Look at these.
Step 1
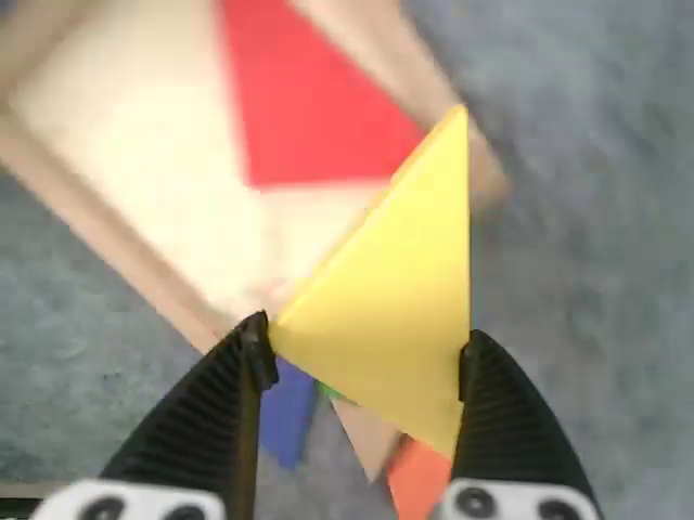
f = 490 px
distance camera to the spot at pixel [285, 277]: 17.5 cm
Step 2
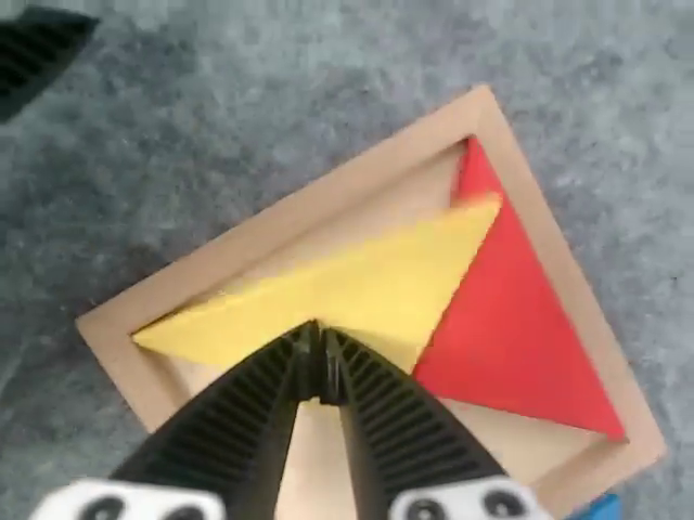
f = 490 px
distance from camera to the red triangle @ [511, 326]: 13.5 cm
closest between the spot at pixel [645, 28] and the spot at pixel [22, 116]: the spot at pixel [22, 116]
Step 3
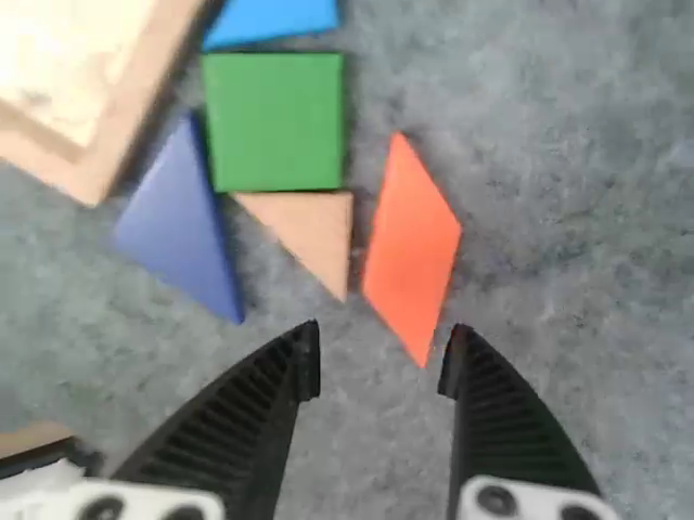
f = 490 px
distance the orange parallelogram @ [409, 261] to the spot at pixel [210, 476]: 8.5 cm
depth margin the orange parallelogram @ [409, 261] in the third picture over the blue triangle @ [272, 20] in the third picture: 2.2 cm
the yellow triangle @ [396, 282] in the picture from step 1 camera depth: 11.5 cm
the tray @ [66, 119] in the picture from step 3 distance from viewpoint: 13.7 cm
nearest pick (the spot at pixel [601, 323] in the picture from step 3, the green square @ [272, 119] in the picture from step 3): the green square @ [272, 119] in the picture from step 3
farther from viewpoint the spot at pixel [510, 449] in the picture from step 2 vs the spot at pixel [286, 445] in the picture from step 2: the spot at pixel [510, 449] in the picture from step 2
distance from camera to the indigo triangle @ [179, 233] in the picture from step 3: 14.4 cm
